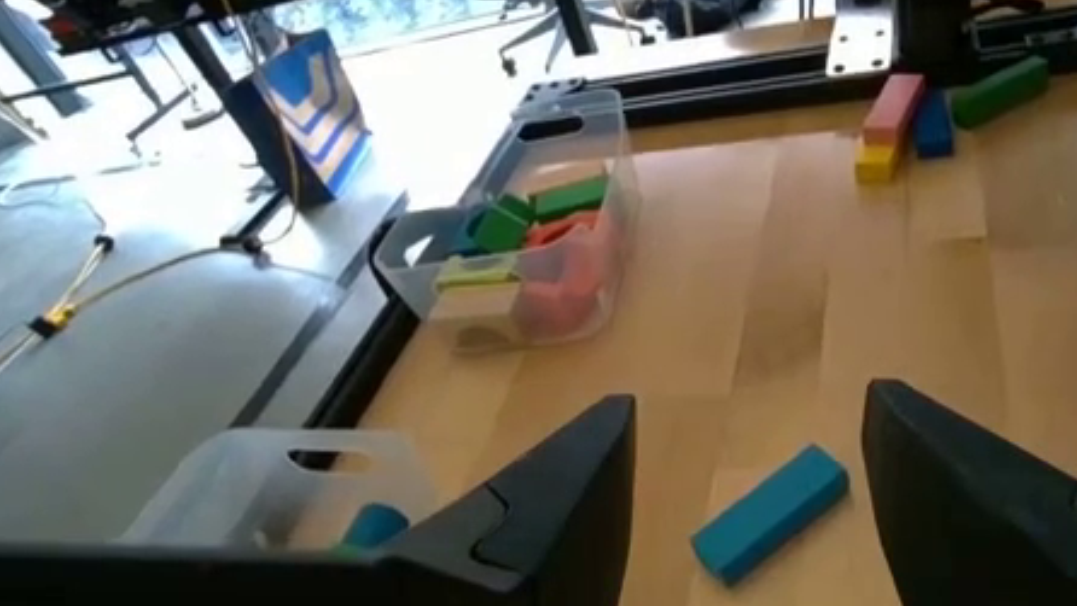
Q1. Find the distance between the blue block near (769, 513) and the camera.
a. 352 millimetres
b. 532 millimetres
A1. a

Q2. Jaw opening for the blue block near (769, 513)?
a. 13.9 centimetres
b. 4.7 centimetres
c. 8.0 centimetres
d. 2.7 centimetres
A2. d

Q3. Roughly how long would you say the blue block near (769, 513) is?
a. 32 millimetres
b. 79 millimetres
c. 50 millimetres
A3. b

